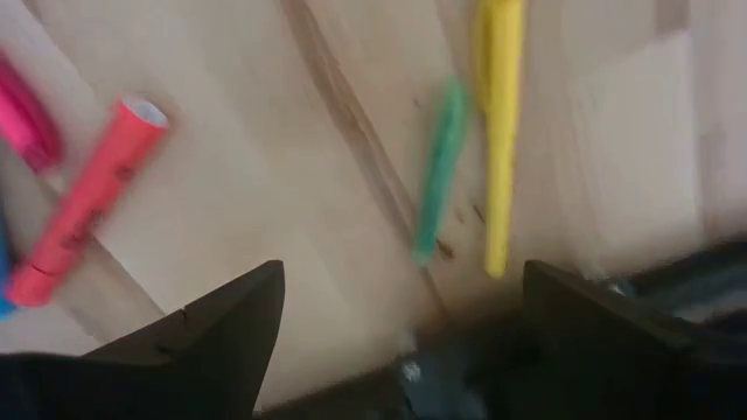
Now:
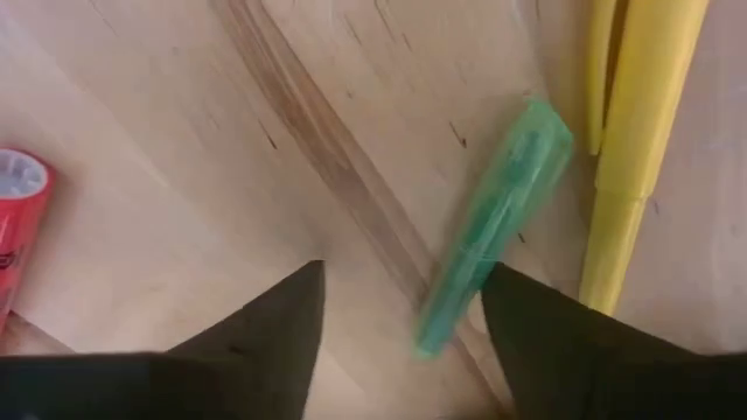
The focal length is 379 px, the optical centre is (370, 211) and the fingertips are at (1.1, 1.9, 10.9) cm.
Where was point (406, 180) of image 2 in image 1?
[386, 129]
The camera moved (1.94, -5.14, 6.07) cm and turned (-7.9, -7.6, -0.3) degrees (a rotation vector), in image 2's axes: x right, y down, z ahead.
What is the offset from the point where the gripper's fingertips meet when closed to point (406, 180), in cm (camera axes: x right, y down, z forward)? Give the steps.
In image 1: (386, 129)
Lens distortion: small
With the camera's turn undone = (386, 129) rotated by (7.9, 7.6, 0.3) degrees = (439, 71)
Disparity in y = 71 - 180 = -109 px
Pixels from centre = 71 - 211 = -140 px
Depth = (focal length * move down - pixels from centre * move ahead) / disparity = (379 * (-5.14) - (-140) * 6.07) / (-109) = (-1948.06 - (-849.8)) / (-109) = -1098.26 / (-109) = 10.1 cm
Right of the camera = (x - centre x) * depth / focal length = (406 - 370) * 10.1 / 379 = 1.0 cm
Down from the camera = (y - centre y) * depth / focal length = (180 - 211) * 10.1 / 379 = -0.8 cm
Offset = (right, down, depth) - fingertips = (1.0, -0.8, 10.1) - (1.1, 1.9, 10.9) = (-0.1, -2.7, -0.8) cm
Between the fingers? no
